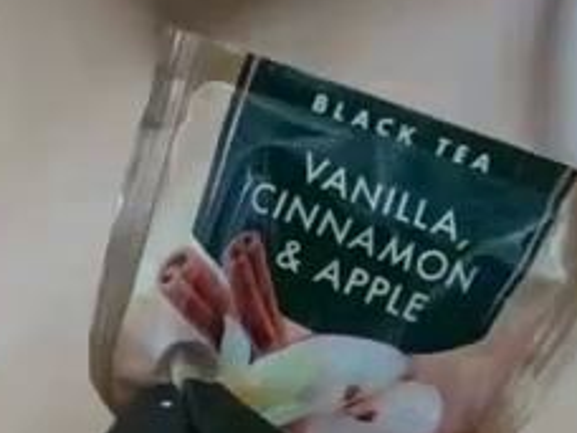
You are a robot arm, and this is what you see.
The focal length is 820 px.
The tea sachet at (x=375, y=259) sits 10.3 centimetres from the camera.
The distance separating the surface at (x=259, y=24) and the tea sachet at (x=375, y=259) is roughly 10.7 centimetres.
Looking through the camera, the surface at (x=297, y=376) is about 10.5 centimetres away.
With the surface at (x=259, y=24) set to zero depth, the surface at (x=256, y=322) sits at -9.1 centimetres.
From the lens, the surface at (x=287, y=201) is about 10.3 centimetres away.
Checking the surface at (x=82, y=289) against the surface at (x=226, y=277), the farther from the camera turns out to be the surface at (x=82, y=289).
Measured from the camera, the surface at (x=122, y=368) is 10.8 centimetres away.
